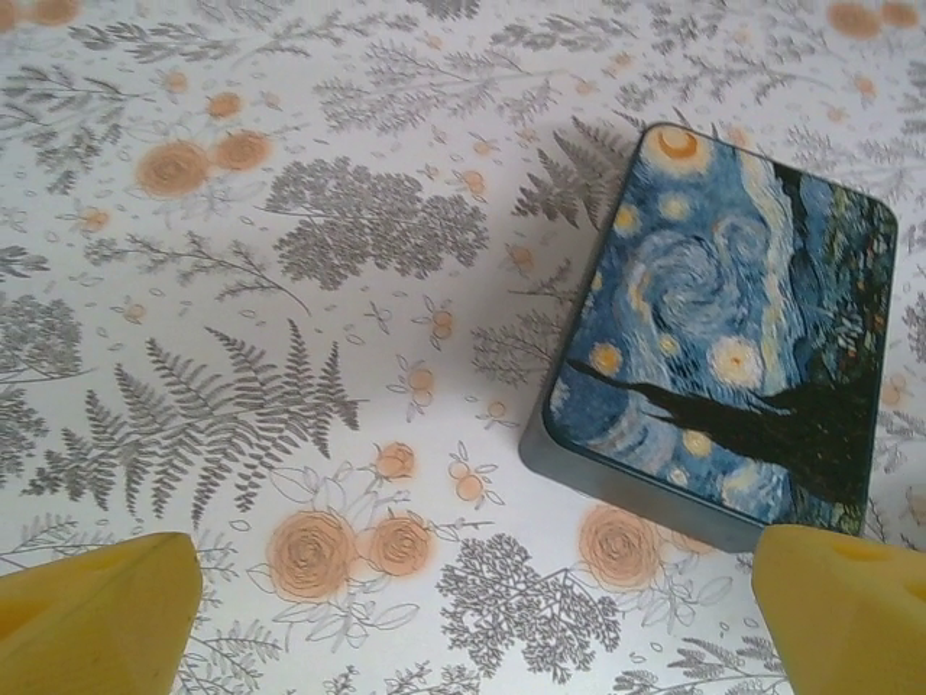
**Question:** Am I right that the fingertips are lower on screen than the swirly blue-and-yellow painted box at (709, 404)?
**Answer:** yes

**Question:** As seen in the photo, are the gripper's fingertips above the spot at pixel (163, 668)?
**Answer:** yes

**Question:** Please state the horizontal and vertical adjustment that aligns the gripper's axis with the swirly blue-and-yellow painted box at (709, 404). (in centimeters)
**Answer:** right by 9.3 cm; down by 4.5 cm

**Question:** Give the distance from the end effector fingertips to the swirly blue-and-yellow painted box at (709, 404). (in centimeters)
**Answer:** 16.0 cm

